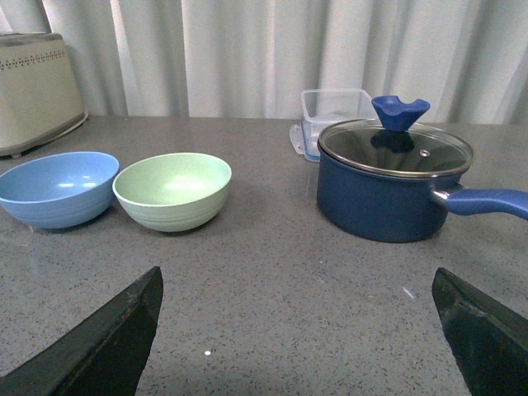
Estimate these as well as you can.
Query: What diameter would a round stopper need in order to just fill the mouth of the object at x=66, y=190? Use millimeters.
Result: approx. 132 mm
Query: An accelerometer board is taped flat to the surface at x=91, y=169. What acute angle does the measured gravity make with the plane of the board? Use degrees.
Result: approx. 25°
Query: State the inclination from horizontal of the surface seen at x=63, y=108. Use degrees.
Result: approx. 90°
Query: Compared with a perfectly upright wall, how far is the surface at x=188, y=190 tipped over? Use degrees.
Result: approx. 52°
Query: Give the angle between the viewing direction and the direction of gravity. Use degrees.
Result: approx. 60°
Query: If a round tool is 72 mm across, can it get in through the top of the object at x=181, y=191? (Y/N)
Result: Y
